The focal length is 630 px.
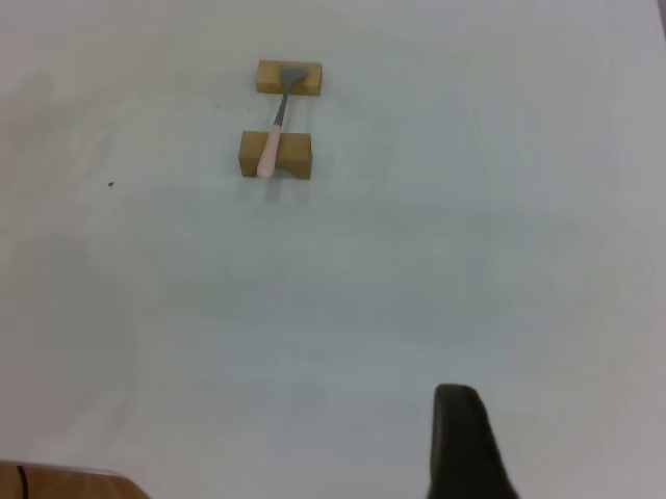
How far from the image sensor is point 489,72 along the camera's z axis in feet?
2.050

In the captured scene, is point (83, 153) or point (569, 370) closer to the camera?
point (569, 370)

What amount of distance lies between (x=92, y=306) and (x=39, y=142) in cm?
18.0

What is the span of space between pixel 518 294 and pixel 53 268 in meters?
0.378

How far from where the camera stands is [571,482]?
17.37 inches

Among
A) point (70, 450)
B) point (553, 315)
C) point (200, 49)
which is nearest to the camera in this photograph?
point (70, 450)

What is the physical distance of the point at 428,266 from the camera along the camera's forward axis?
52.2 cm

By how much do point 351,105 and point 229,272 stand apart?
20.7 centimetres

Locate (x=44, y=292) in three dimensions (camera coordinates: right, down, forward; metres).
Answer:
(-0.227, 0.030, 0.511)

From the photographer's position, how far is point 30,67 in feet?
2.060

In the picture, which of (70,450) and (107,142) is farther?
(107,142)

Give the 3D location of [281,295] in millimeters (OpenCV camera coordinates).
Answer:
(-37, 33, 510)

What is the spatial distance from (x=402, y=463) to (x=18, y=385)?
0.288 meters

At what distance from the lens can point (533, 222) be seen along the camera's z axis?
54.2cm

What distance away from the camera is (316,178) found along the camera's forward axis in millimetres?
565

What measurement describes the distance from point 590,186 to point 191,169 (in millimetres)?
353

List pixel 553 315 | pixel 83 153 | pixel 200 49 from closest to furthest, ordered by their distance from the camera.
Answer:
pixel 553 315
pixel 83 153
pixel 200 49

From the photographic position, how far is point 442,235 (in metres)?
0.537

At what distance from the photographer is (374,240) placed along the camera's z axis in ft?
1.752

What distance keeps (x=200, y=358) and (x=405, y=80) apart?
33.2 centimetres

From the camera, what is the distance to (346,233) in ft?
1.765

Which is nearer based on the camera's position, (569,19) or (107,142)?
(107,142)

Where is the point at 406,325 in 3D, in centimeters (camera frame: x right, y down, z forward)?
(6.2, 5.6, 49.7)
